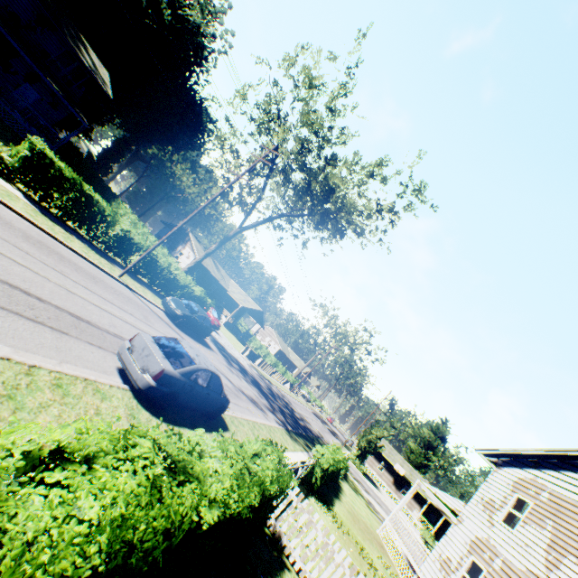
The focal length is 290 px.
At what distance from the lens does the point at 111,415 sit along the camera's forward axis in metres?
6.05

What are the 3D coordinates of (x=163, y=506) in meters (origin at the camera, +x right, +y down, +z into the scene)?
(-1.21, 2.11, 2.80)

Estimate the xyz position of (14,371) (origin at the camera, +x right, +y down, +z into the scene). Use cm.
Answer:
(-463, 140, 488)

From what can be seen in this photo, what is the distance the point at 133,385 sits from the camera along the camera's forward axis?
7.45 metres

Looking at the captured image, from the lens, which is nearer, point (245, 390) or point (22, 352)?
point (22, 352)

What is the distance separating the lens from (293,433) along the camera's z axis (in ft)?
72.1

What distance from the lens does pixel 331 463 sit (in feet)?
46.5

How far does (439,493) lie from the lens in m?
17.6

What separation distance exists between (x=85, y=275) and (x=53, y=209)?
7.59 m

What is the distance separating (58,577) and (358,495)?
96.7 ft

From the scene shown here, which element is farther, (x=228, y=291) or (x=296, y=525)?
(x=228, y=291)

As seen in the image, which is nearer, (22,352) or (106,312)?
(22,352)

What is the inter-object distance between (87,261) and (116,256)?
199 inches

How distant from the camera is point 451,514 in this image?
64.2 feet

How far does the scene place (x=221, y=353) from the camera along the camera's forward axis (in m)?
24.3

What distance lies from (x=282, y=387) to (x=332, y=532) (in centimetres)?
3395

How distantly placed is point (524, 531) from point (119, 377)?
56.0ft

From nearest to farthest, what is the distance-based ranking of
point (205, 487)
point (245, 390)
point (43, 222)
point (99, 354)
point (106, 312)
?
point (205, 487), point (99, 354), point (106, 312), point (43, 222), point (245, 390)

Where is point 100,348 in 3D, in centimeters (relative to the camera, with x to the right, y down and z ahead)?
(-533, 167, 818)

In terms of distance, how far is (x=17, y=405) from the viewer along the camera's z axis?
441 cm

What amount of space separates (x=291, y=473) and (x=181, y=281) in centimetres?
1859

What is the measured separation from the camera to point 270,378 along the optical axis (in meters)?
41.2

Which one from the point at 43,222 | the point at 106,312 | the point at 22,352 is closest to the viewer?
the point at 22,352
